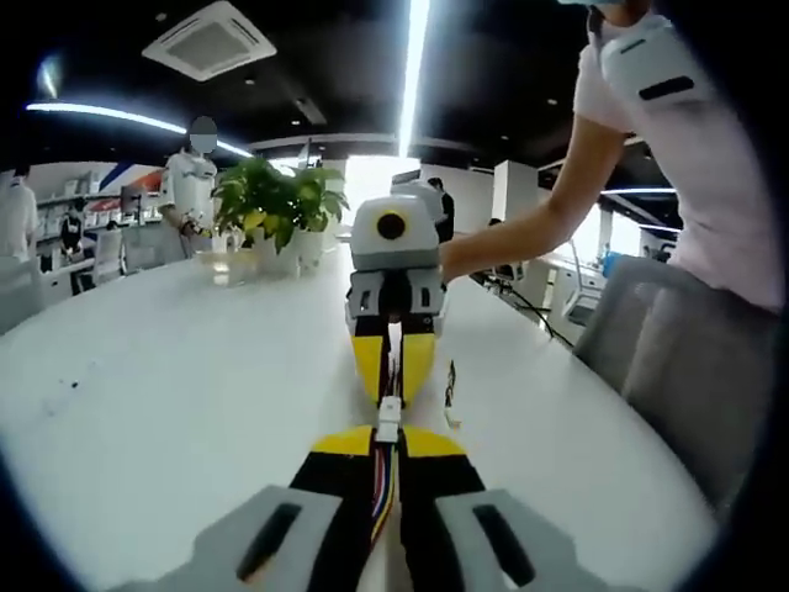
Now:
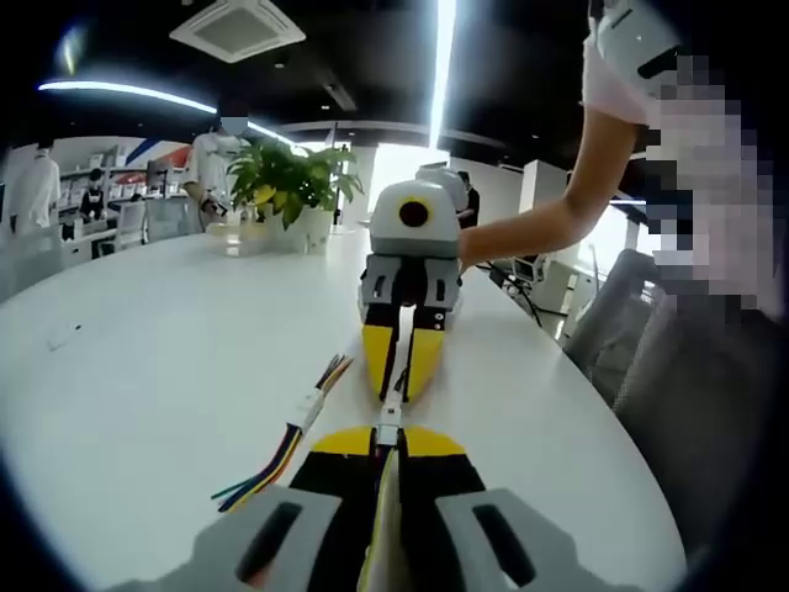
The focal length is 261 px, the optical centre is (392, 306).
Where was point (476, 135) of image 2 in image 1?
[446, 140]
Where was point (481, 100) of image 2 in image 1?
[450, 105]
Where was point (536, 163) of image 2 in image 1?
[507, 163]
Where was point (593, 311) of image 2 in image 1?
[597, 312]
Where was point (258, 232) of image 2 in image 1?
[246, 258]
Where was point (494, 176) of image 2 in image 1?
[466, 180]
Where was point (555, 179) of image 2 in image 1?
[525, 177]
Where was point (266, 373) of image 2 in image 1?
[313, 421]
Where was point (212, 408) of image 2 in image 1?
[270, 473]
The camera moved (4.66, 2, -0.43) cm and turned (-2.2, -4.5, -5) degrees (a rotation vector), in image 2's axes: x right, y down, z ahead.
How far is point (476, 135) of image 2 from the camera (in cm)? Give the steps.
Same point in image 1: (446, 140)
Lens distortion: too large to triangulate
Depth ≈ 395.5 cm
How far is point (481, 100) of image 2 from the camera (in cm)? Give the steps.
Same point in image 1: (450, 105)
Lens distortion: too large to triangulate
Depth ≈ 281.0 cm
